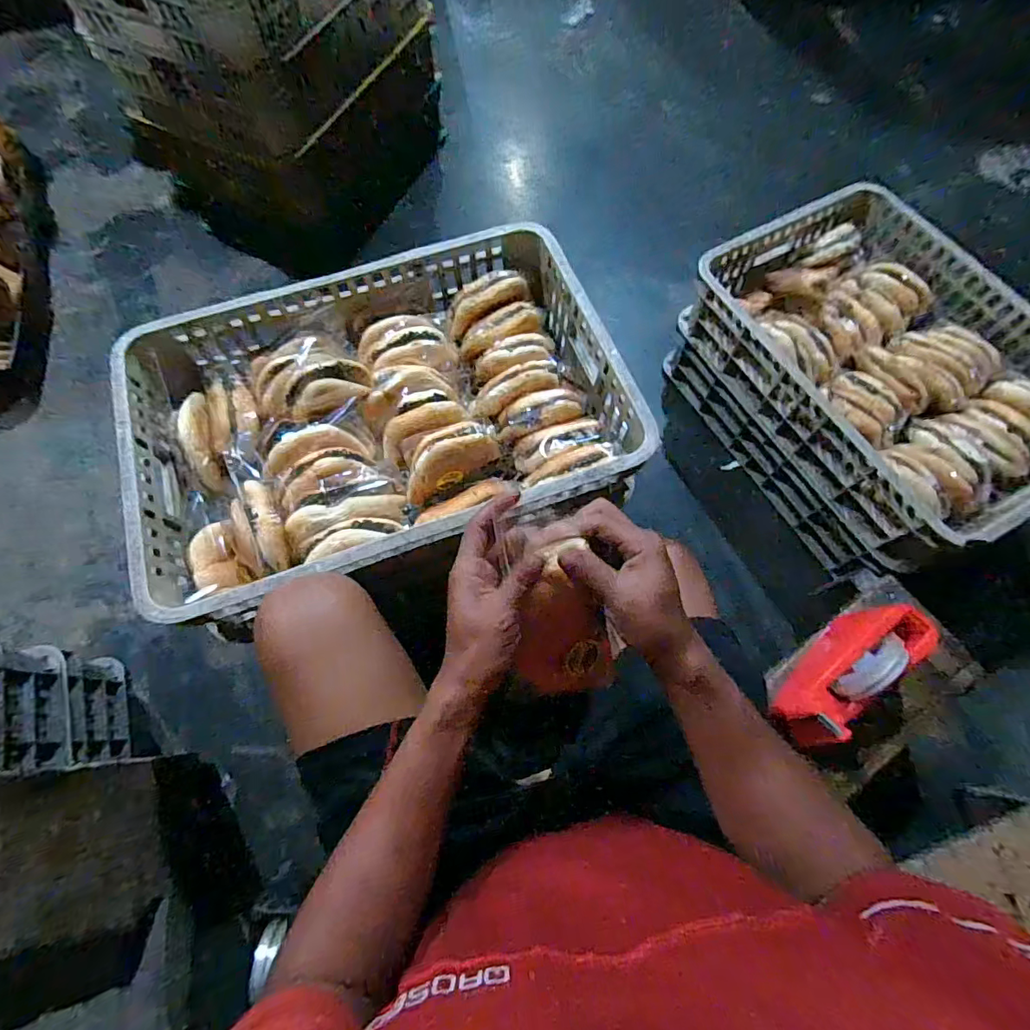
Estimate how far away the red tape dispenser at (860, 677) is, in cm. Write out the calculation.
Edges: (914, 605), (788, 735)
Real size ≈ 21.8 cm
Size in the image = sqrt((914 - 788)^2 + (735 - 605)^2) = 181 px
Focal length ≈ 510 px
Depth = focal length * real size / size in the image = 510 * 21.8 / 181 = 61.4 cm
